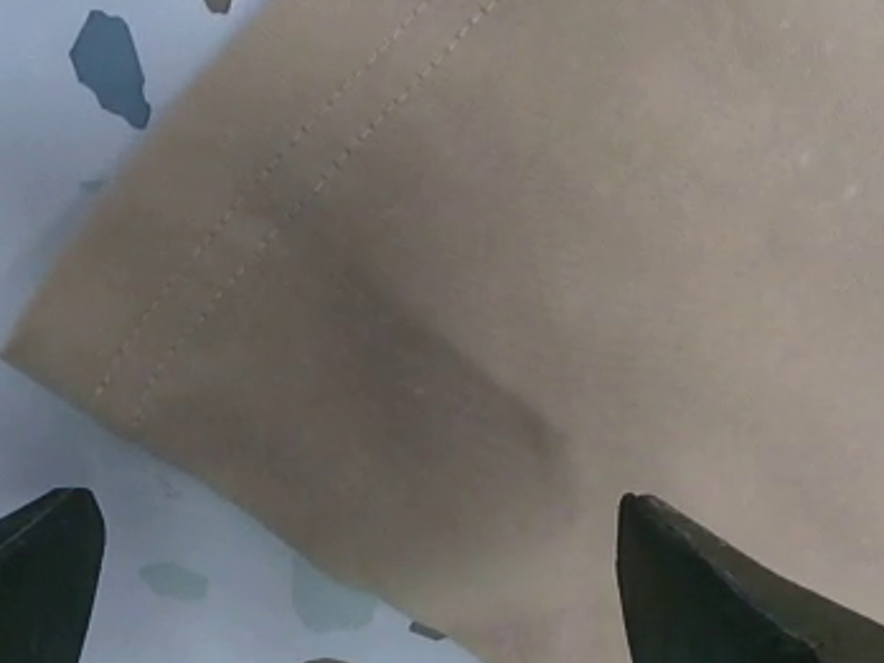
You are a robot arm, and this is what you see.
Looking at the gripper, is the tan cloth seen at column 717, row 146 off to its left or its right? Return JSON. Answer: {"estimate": "right"}
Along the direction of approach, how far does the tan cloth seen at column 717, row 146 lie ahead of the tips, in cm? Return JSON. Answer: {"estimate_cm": 4.5}
